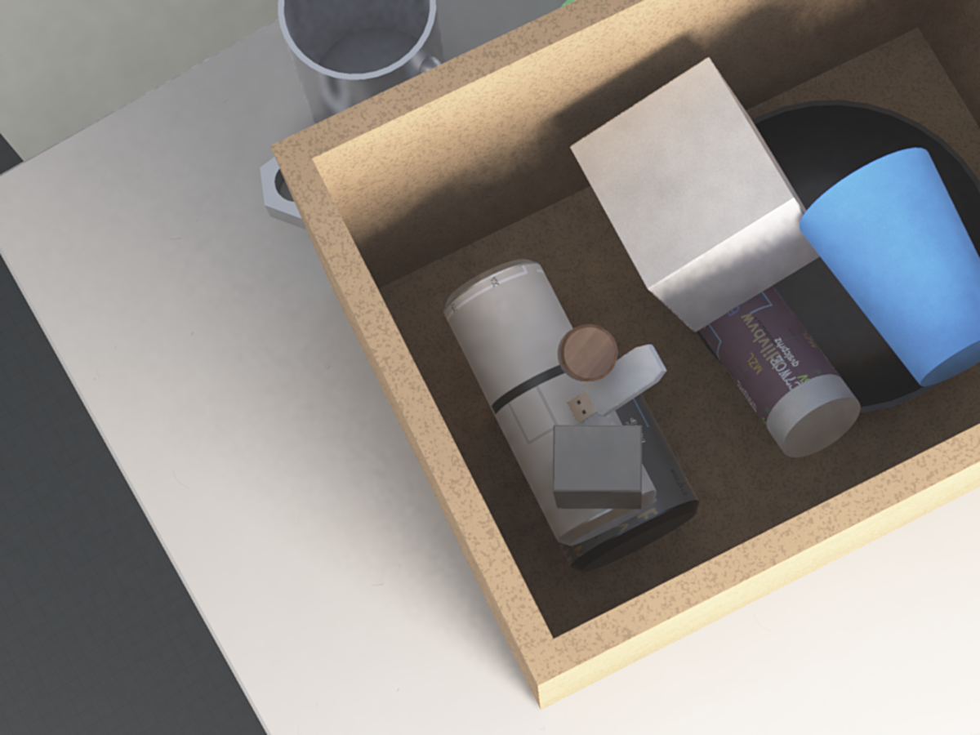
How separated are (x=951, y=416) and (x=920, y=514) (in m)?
0.070

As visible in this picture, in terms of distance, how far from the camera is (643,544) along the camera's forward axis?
0.916 m

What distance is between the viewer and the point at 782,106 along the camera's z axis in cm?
98.9

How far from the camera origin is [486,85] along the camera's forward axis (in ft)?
2.546

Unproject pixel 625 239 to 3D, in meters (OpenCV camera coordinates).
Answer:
(0.063, -0.060, 0.812)

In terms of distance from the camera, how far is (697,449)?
0.944 meters

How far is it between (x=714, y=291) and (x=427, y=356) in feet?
0.633

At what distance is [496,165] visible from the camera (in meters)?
0.878

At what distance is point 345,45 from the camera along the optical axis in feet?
3.298

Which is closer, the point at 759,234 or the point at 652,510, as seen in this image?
the point at 759,234

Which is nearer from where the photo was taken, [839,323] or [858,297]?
[858,297]

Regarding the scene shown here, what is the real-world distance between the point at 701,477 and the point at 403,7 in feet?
1.011

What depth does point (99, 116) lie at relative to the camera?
5.326ft

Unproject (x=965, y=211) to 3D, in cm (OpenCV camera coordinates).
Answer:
(25.7, -8.4, 94.0)

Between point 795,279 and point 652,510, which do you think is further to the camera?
point 795,279

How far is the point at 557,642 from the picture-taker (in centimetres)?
70.7

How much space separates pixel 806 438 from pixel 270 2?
924 millimetres
